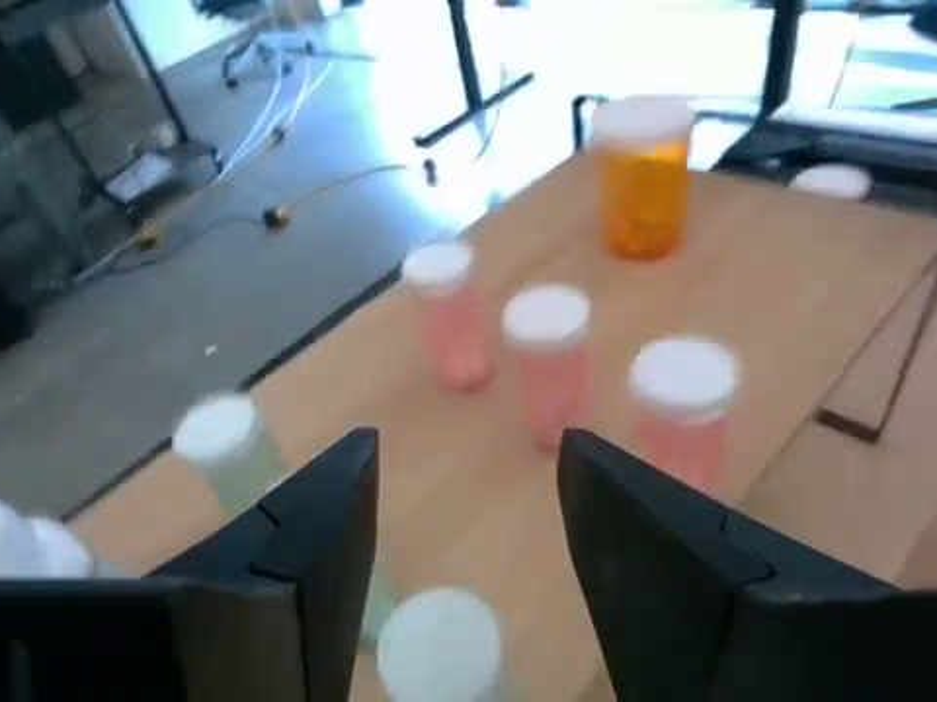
<question>Estimate the sideways and vertical offset of the white-capped pale green bottle at (436, 640) from the gripper's line of sight. [metres] A rough figure will do.</question>
<answer>0.01 meters left, 0.04 meters down</answer>
